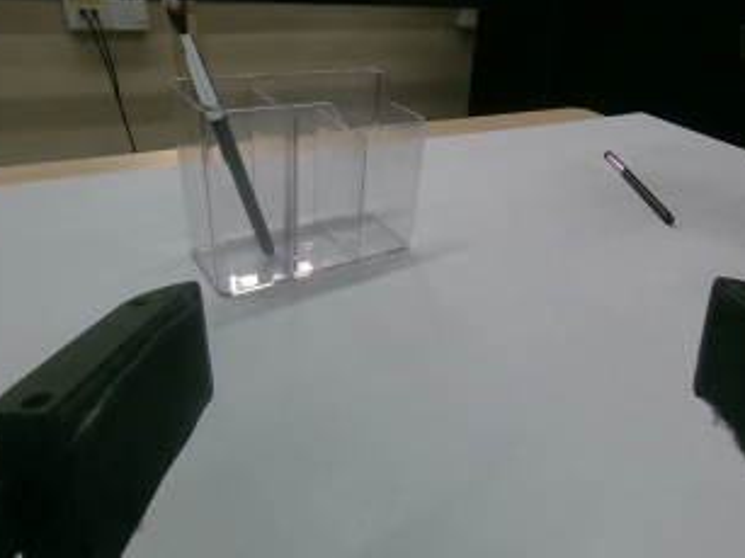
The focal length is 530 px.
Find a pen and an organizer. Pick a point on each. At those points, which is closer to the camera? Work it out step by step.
Pen: pixel (620, 166), depth ~ 50.9 cm
Organizer: pixel (331, 141), depth ~ 26.9 cm
Comparison: 26.9 < 50.9
Closer: organizer
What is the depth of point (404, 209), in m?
0.32
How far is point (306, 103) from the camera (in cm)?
31.2
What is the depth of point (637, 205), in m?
0.45
